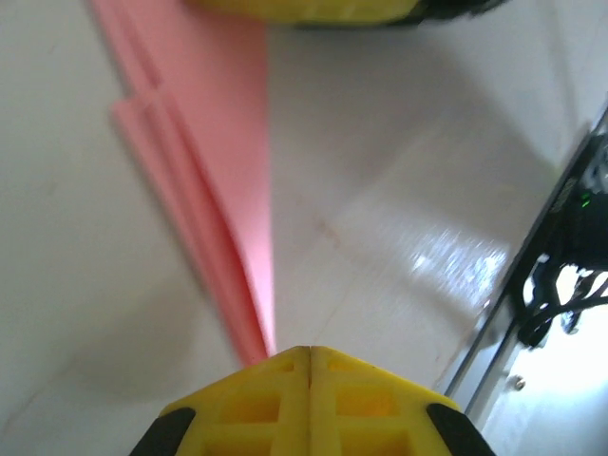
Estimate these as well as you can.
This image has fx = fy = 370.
- distance from camera to point column 496, row 161: 222 mm
- nearest pick (point column 535, row 334, point column 462, row 114): Point column 462, row 114
- point column 522, row 39-point column 100, row 286 closer to camera: Point column 100, row 286
- sensor-to-point column 415, row 144 distance: 172 mm
